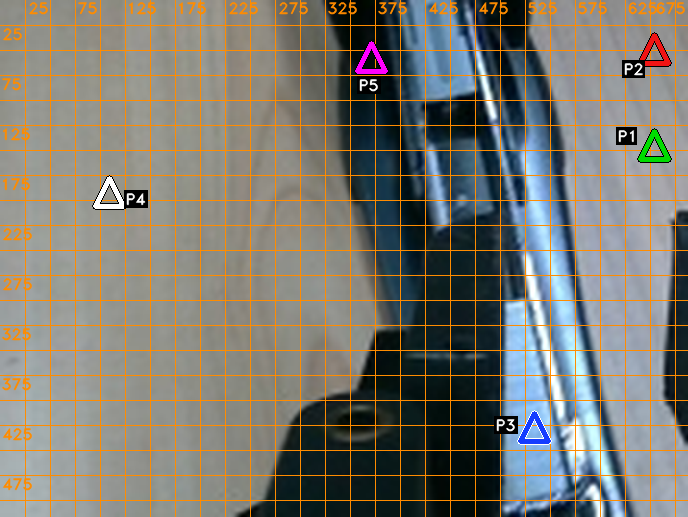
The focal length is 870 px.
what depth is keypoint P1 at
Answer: 21.1cm.
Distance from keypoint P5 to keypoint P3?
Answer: 9.5cm.
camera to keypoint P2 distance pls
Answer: 22.4cm.
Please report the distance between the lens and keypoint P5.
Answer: 19.9cm.
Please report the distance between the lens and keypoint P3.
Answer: 14.8cm.
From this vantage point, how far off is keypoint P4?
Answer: 23.5cm.
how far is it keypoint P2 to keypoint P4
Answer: 14.8cm.
